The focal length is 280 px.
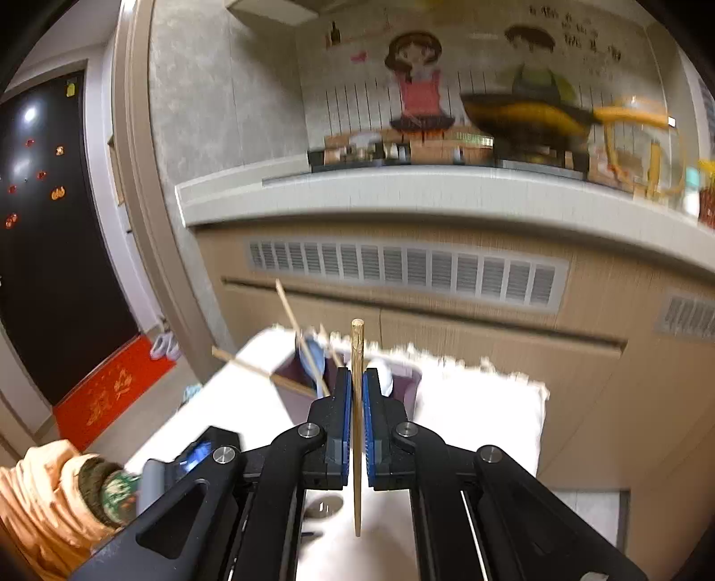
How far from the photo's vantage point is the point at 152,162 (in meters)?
0.45

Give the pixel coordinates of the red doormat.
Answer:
(114,384)

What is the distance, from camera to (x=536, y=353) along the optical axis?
1.201ft

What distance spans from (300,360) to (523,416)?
0.35m

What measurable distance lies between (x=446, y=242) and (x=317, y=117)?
33.65 inches

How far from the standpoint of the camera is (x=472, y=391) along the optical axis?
40.4 cm

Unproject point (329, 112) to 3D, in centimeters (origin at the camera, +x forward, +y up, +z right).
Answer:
(84.0, 71.1, -9.9)

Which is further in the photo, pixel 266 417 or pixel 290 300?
pixel 290 300

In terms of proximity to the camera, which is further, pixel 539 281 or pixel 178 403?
pixel 178 403

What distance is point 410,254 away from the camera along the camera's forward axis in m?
0.39

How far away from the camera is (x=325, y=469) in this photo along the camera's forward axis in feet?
0.22

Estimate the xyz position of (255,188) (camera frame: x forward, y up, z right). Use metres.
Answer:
(0.428, 0.202, -0.175)

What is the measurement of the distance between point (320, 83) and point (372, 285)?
34.58 inches

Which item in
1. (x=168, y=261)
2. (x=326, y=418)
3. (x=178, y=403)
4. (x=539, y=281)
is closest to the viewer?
(x=326, y=418)

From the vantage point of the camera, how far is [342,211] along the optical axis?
38.0 cm

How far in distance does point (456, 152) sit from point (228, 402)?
2.989 ft

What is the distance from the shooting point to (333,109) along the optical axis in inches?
32.60

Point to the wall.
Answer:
(491,80)

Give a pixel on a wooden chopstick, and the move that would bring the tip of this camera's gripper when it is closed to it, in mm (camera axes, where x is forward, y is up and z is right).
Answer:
(357, 339), offset (1, 20, 0)

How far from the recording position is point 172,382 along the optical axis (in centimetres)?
123.3
